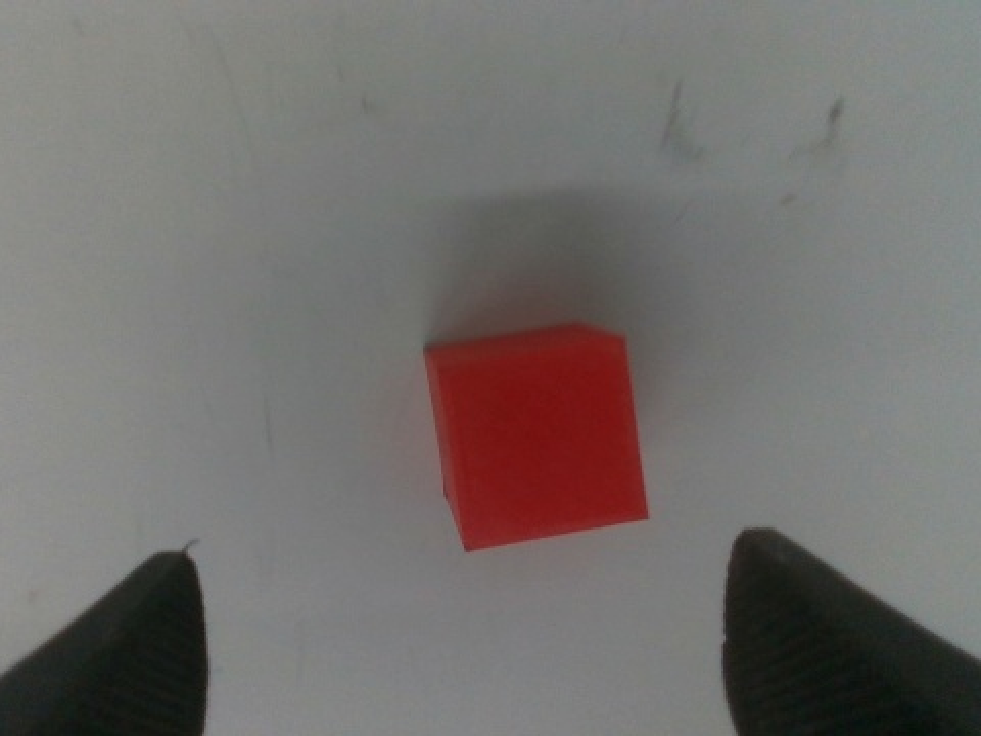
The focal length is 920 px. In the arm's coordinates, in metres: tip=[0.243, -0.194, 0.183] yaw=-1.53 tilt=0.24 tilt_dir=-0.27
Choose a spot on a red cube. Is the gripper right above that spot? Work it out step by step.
Red cube: at (534, 434)
Going straight down, the gripper lands at: (422, 393)
Gap right in the picture: about 0.026 m
Gap up in the picture: about -0.005 m
Picture right, in the arm's axes = (cos(yaw), sin(yaw)) = (cos(-1.53), sin(-1.53)) = (0.041, -0.999)
Picture up, in the arm's axes = (-sin(yaw), cos(yaw)) = (0.999, 0.041)
Move = gap right * picture right + gap up * picture up = 0.026 * (0.041, -0.999) + (-0.005) * (0.999, 0.041) = (-0.004, -0.026) m
New position = tip + move = (0.243, -0.194) + (-0.004, -0.026) = (0.239, -0.220) m
Length of the move = sqrt((-0.004)^2 + (-0.026)^2) = 0.026 m
Lined up (within 0.02 m)? 0.026 >= 0.02, so no
